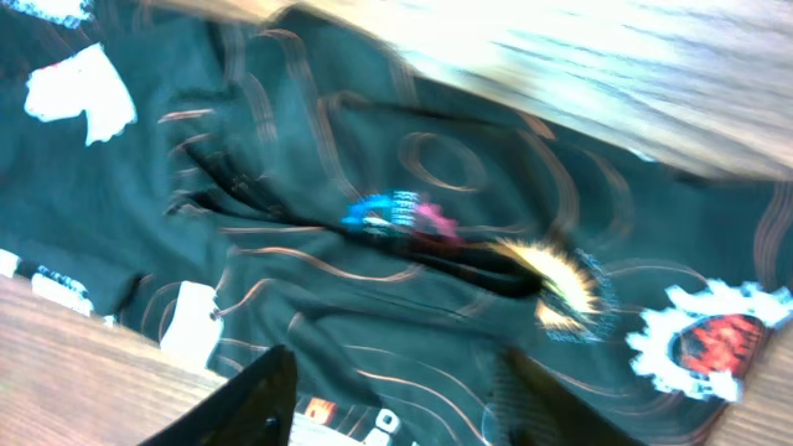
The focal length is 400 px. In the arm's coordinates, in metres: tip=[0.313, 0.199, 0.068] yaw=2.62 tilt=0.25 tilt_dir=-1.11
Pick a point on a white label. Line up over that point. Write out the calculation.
White label: at (78, 86)
Where the gripper would land: (426, 269)
Error right in the picture ≈ -0.149 m
Error up in the picture ≈ 0.067 m
Picture right, in the arm's axes = (cos(yaw), sin(yaw)) = (cos(2.62), sin(2.62)) = (-0.867, 0.498)
Picture up, in the arm's axes = (-sin(yaw), cos(yaw)) = (-0.498, -0.867)
Move = error right × picture right + error up × picture up = -0.149 × (-0.867, 0.498) + 0.067 × (-0.498, -0.867) = (0.096, -0.132) m
Target = tip + move = (0.313, 0.199) + (0.096, -0.132) = (0.409, 0.067) m
Distance to move = √(0.096² + (-0.132)²) = 0.163 m
Already lined up (within 0.02 m)? 0.163 ≥ 0.02, so no
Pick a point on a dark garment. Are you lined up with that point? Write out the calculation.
Dark garment: at (216, 196)
Where the gripper would land: (426, 269)
Error right in the picture ≈ -0.085 m
Error up in the picture ≈ 0.024 m
Picture right, in the arm's axes = (cos(yaw), sin(yaw)) = (cos(2.62), sin(2.62)) = (-0.867, 0.498)
Picture up, in the arm's axes = (-sin(yaw), cos(yaw)) = (-0.498, -0.867)
Move = error right × picture right + error up × picture up = -0.085 × (-0.867, 0.498) + 0.024 × (-0.498, -0.867) = (0.062, -0.063) m
Target = tip + move = (0.313, 0.199) + (0.062, -0.063) = (0.375, 0.136) m
Distance to move = √(0.062² + (-0.063)²) = 0.088 m
Lined up (within 0.02 m)? 0.088 ≥ 0.02, so no
